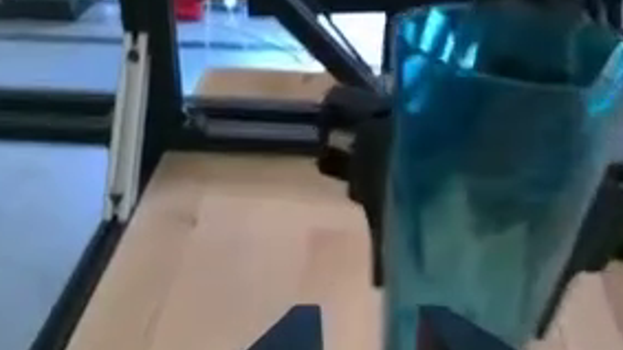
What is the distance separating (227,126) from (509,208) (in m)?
0.428

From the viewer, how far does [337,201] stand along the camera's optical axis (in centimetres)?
58.3

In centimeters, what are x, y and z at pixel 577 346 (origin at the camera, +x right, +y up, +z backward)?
(16.8, -10.8, -44.3)

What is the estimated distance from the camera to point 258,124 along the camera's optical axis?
0.664 meters

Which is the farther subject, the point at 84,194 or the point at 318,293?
the point at 84,194

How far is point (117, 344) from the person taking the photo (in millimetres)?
442

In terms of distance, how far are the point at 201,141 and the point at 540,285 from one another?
41.9cm

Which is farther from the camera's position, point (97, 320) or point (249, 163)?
point (249, 163)

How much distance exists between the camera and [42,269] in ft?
1.725

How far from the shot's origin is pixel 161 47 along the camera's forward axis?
60.3cm

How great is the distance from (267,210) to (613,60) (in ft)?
1.094

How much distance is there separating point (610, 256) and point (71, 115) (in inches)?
20.12

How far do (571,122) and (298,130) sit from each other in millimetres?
426

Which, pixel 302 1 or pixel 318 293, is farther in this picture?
pixel 302 1

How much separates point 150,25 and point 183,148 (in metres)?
0.116

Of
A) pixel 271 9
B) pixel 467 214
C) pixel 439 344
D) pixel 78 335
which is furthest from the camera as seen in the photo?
pixel 271 9

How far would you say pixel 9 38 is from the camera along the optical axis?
3249 millimetres

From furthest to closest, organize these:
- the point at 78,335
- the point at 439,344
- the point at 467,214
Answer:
the point at 78,335 > the point at 467,214 > the point at 439,344

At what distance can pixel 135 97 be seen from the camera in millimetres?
590

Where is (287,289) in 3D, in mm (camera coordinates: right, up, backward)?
(-17, -79, -487)

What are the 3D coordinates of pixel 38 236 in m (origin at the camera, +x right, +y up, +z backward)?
(-0.215, -0.049, -0.559)

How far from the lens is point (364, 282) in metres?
0.495

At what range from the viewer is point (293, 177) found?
0.616 metres
